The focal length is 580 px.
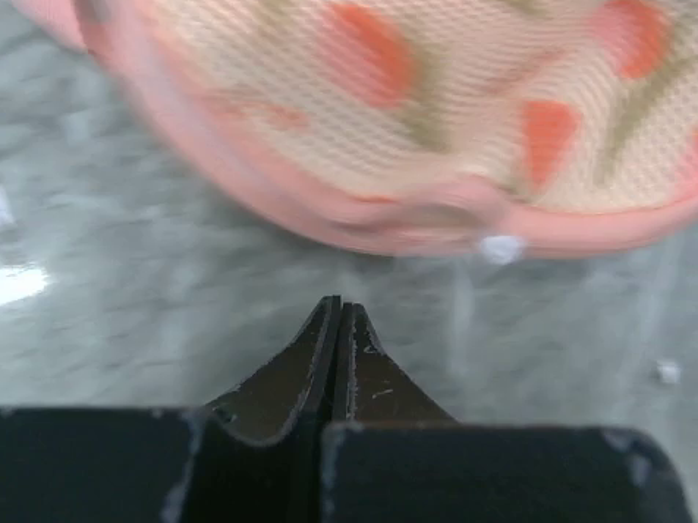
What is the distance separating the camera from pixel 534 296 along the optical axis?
18.0 cm

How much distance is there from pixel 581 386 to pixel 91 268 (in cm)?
14.7

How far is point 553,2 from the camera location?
0.147 m

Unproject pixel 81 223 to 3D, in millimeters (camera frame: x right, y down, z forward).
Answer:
(-64, -9, 140)

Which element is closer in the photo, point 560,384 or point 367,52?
point 367,52

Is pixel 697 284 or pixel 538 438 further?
pixel 697 284

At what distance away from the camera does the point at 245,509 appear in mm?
49

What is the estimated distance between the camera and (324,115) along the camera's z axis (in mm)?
126

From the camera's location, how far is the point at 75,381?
135mm

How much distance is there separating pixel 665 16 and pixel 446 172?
2.89 inches

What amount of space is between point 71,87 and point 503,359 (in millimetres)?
140

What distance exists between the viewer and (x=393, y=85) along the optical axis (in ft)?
0.431

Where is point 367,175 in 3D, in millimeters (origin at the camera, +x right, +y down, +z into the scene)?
(4, -19, 124)

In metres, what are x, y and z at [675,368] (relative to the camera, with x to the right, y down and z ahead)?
(0.113, 0.037, 0.195)

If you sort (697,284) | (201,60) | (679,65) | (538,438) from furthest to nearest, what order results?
(697,284)
(679,65)
(201,60)
(538,438)

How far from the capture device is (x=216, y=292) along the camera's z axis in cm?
14.8

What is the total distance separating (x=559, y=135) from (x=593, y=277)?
7.5 centimetres

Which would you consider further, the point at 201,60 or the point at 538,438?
the point at 201,60

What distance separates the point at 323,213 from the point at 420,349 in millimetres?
60

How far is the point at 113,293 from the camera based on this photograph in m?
0.140

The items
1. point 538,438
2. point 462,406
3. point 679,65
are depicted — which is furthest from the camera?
point 462,406

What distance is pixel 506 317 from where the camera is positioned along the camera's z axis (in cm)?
17.5

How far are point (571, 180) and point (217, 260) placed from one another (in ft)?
0.293
